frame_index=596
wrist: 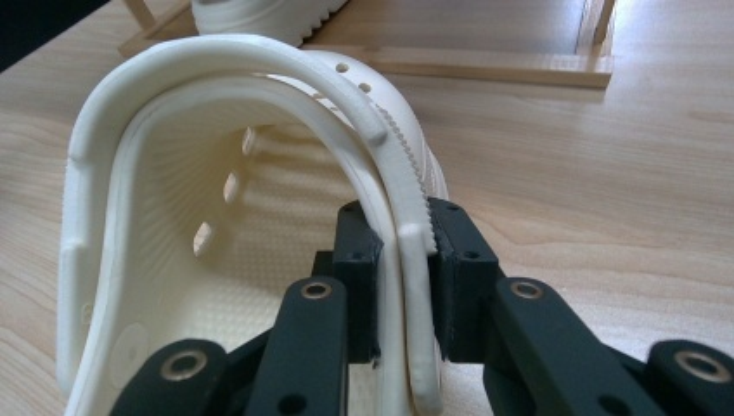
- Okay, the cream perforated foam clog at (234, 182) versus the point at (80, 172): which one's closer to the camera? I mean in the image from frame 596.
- The point at (80, 172).
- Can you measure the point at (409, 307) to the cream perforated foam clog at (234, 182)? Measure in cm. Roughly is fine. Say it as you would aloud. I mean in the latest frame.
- Thirteen centimetres.
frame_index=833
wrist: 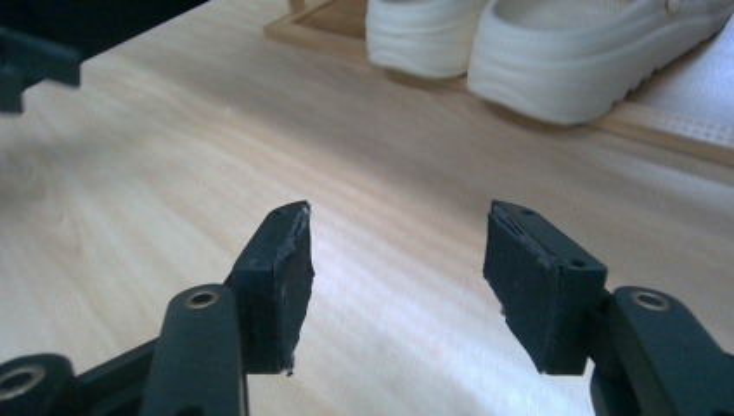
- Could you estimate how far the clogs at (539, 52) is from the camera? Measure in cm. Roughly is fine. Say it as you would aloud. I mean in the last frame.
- Nineteen centimetres.
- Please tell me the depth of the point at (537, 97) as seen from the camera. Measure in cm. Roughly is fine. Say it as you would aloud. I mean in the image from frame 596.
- Twenty-four centimetres.
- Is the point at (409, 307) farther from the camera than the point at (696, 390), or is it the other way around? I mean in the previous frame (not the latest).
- The point at (409, 307).
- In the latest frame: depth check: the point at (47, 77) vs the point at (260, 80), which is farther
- The point at (260, 80).
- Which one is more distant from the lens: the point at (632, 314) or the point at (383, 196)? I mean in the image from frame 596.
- The point at (632, 314).
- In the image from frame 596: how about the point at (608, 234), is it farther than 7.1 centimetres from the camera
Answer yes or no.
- Yes.
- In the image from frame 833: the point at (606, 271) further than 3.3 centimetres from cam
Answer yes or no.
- Yes.
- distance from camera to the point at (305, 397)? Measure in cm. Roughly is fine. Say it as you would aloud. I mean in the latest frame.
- Fifteen centimetres.
